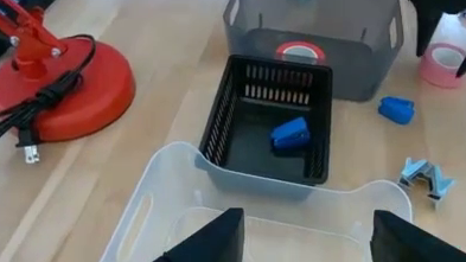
Prompt: How far is the blue block at pixel 289,134 from the end of the gripper fingers?
Response: 0.288 m

Prompt: Tell me whether the jaws would still fall short of the red tape at pixel 299,51 once pushed 0.18 m along their axis. Reply YES or NO.
Response: YES

Prompt: What vertical jog, in the gripper's own frame, puts the fingertips in line with the red tape at pixel 299,51?
Response: 0.020 m up

